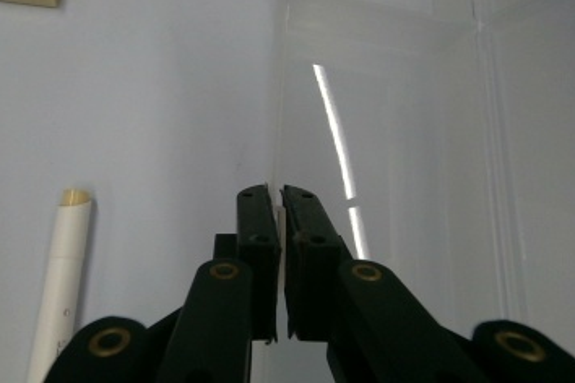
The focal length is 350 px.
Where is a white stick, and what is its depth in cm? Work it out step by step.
Position in the image: (62, 268)
Endpoints: (44, 283), (79, 289)
Span in the image = sqrt((79 - 44)^2 + (289 - 283)^2) = 36 px
True span: about 1.3 cm
Distance = focal length * true span / span in the image = 350 * 1.3 / 36 = 12.6 cm
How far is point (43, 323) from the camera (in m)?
0.130
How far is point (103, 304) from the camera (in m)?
0.145
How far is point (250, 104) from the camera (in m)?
0.185
